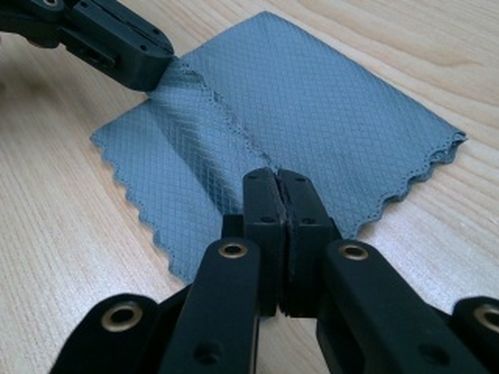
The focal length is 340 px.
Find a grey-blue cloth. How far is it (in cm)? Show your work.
Position in the image: (264, 102)
Opposite edges: (143, 222), (378, 79)
Apparent span = √((378 − 143)² + (222 − 79)²) = 275 px
True span ≈ 12.4 cm
Depth = focal length × true span / apparent span = 340 × 12.4 / 275 = 15.3 cm
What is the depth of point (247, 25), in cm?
18.8
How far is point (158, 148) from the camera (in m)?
0.159
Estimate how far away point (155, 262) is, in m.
0.128
